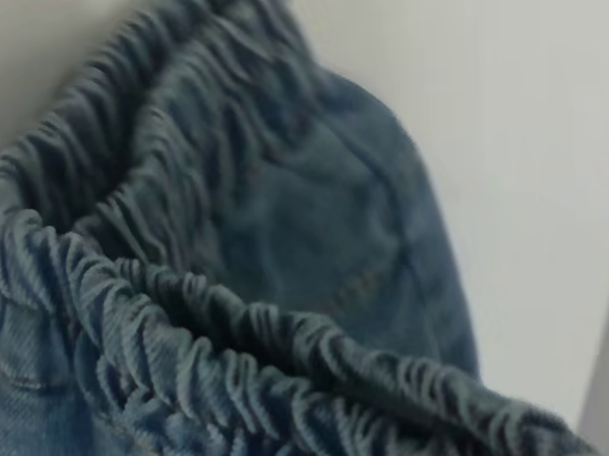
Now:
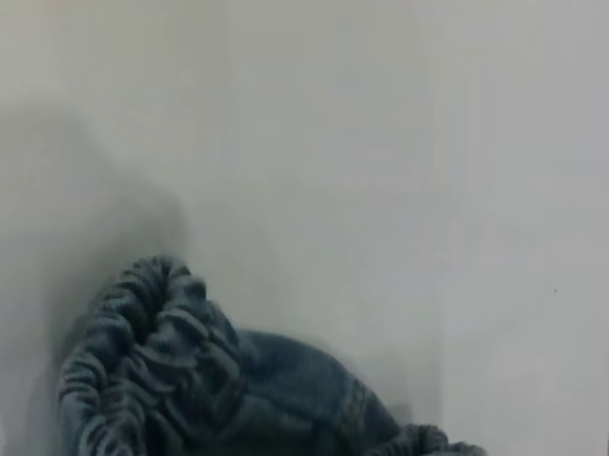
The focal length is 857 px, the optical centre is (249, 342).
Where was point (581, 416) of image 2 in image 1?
[598, 237]
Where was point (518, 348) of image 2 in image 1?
[568, 138]
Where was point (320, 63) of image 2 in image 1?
out of view
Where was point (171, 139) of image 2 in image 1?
out of view
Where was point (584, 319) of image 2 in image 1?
out of view
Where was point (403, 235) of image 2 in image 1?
out of view
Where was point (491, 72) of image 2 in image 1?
out of view
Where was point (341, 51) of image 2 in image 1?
out of view
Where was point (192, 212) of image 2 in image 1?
out of view
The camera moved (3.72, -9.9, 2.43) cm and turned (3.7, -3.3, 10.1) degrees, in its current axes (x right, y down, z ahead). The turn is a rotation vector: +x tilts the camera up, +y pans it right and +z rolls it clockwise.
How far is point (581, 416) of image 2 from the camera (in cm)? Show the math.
Same point in image 1: (598, 237)
Lens distortion: small
Without the rotation = (598, 237) rotated by (-3.7, 3.3, -10.1) degrees = (634, 226)
Disparity in y = 226 - 416 = -190 px
Pixels from centre = 226 - 342 = -116 px
Depth = (focal length · move down - pixels from centre · move ahead) / disparity = (857 · (-9.9) - (-116) · 2.43) / (-190) = (-8484.3 - (-281.88)) / (-190) = -8202.42 / (-190) = 43.2 cm
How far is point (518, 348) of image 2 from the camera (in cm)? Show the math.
Same point in image 1: (568, 138)
Lens distortion: small
Without the rotation = (568, 138) rotated by (-3.7, 3.3, -10.1) degrees = (583, 134)
Disparity in y = 134 - 348 = -214 px
Pixels from centre = 134 - 342 = -208 px
Depth = (focal length · move down - pixels from centre · move ahead) / disparity = (857 · (-9.9) - (-208) · 2.43) / (-214) = (-8484.3 - (-505.44)) / (-214) = -7978.86 / (-214) = 37.3 cm
